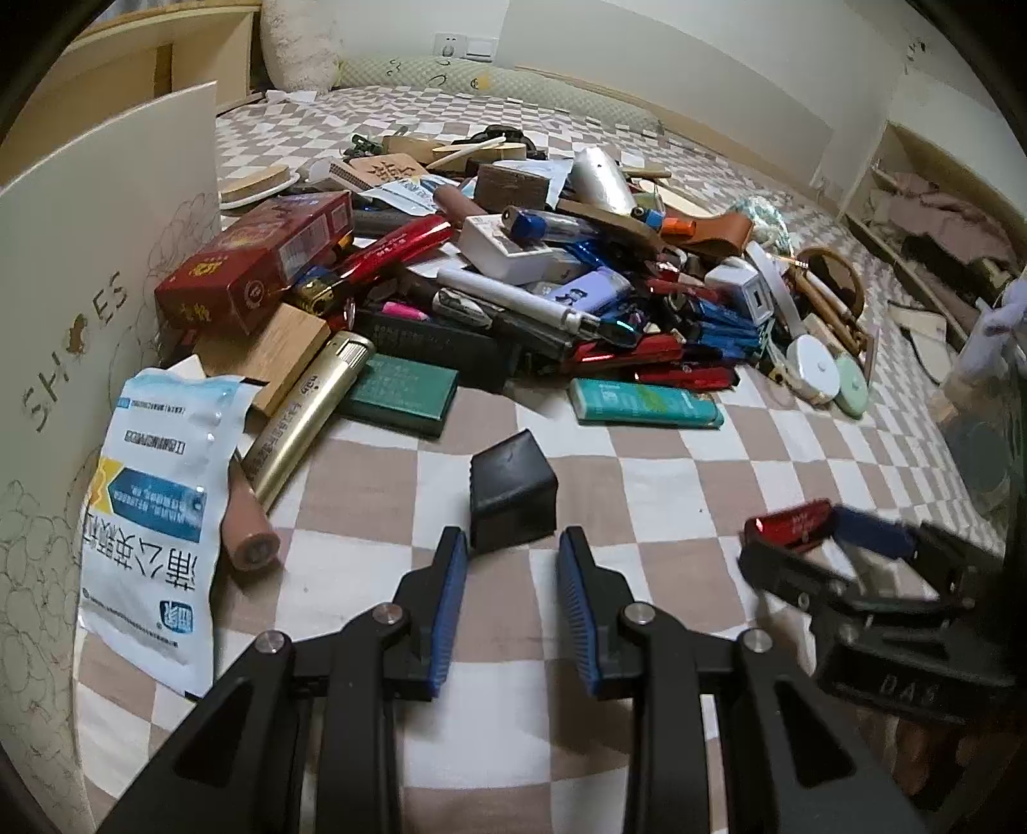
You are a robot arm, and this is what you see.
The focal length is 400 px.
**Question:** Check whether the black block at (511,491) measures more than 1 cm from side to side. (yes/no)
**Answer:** yes

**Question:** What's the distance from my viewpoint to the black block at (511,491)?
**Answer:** Close to 11.6 cm.

